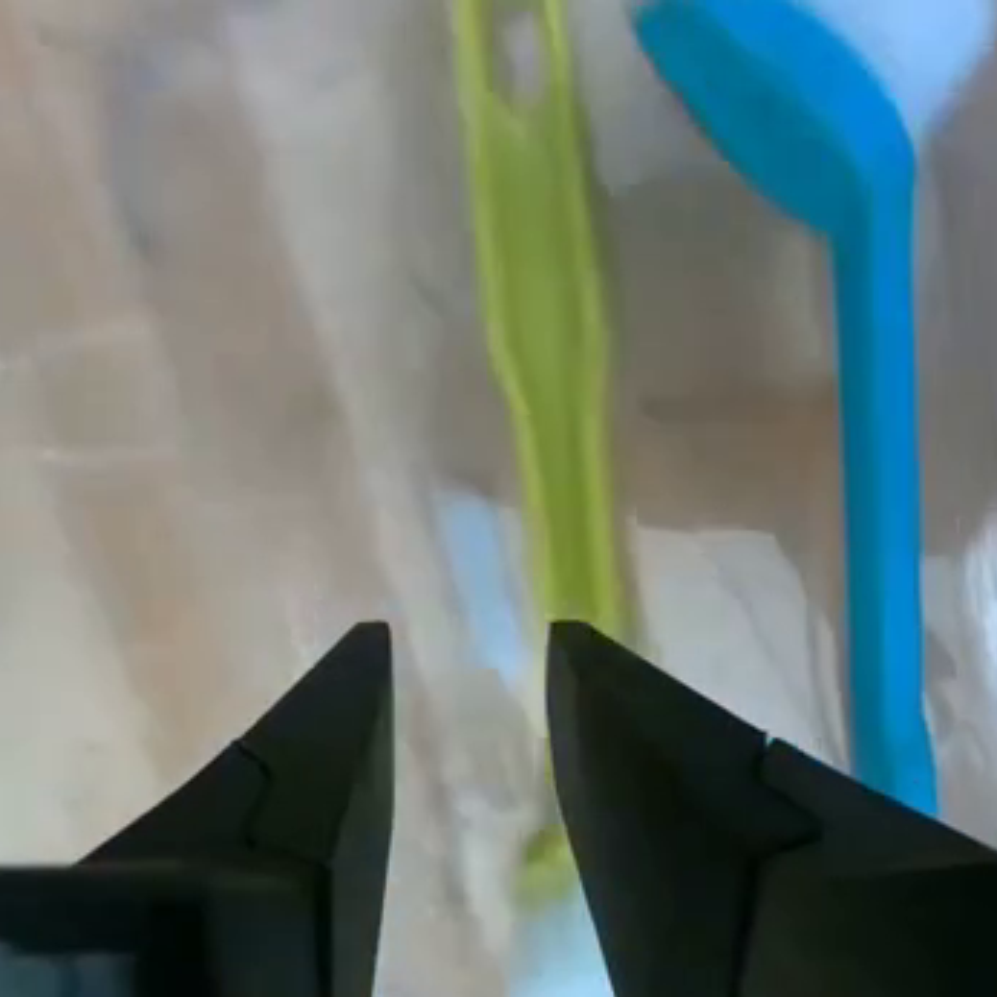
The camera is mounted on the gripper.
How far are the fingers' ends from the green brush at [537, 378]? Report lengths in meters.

about 0.078 m

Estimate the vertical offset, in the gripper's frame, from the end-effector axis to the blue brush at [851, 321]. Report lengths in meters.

up 0.032 m

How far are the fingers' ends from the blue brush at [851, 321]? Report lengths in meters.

about 0.086 m

